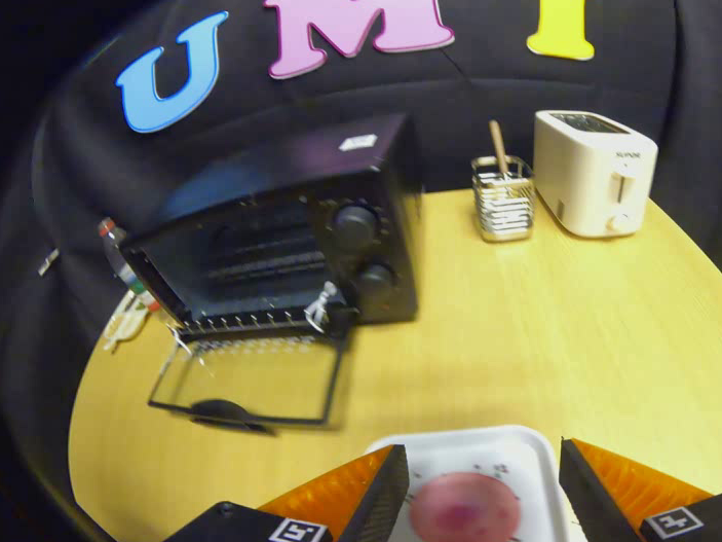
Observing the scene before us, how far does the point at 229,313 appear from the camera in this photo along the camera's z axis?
1.270 ft

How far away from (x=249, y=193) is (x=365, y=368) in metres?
0.221

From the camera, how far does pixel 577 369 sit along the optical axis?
0.799 feet

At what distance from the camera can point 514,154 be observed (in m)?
0.614

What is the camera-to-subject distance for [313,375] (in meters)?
0.330

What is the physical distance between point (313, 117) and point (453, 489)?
698 mm

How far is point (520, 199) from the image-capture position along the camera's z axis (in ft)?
1.252

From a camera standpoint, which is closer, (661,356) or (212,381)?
(661,356)

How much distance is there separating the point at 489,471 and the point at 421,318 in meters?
0.196

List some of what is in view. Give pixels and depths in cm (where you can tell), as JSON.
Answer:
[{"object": "white plate", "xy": [533, 471], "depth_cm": 18.4}, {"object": "black toaster oven", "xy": [297, 224]}]

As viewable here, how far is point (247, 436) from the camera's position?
0.293 meters

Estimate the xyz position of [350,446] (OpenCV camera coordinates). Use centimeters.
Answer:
(-2.2, 17.5, 25.8)

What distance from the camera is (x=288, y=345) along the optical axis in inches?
14.67

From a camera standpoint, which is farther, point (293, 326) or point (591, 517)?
point (293, 326)

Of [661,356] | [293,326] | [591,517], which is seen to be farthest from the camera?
[293,326]

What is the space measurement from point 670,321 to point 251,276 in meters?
0.536

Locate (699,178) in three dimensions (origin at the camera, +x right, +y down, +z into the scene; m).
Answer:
(0.729, -0.290, 0.425)

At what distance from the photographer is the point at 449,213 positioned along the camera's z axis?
0.502 metres
